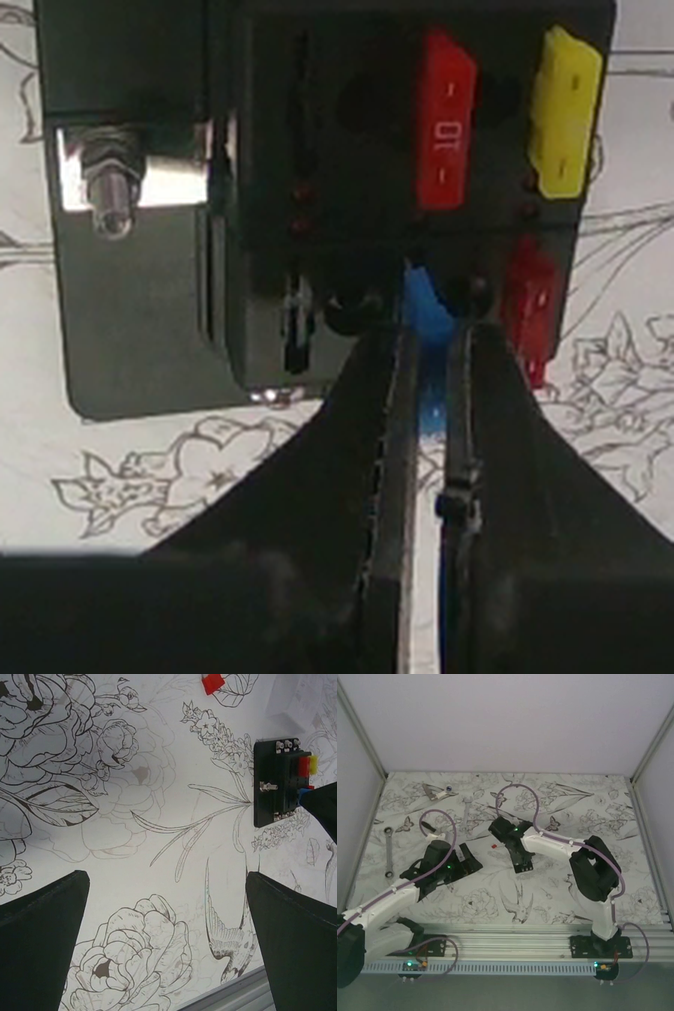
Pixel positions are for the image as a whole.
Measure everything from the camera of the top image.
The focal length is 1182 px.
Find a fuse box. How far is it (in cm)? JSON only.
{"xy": [316, 145], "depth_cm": 14.0}
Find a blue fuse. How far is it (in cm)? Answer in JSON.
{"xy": [429, 295], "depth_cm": 14.7}
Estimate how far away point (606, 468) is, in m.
0.21
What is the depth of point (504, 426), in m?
0.10
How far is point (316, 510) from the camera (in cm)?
8.5
